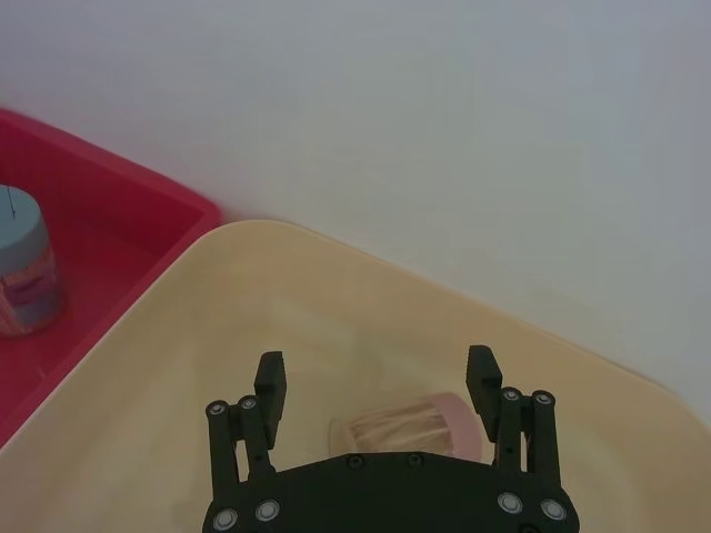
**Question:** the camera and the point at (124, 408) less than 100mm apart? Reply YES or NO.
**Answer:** NO

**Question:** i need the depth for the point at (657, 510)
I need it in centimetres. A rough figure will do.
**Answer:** 28cm

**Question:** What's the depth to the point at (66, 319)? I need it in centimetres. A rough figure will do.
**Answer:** 27cm

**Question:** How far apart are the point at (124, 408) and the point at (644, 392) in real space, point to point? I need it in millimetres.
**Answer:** 315mm

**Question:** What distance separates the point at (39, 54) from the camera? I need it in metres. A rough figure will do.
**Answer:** 0.26m

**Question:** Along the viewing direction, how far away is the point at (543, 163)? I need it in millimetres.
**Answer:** 208mm

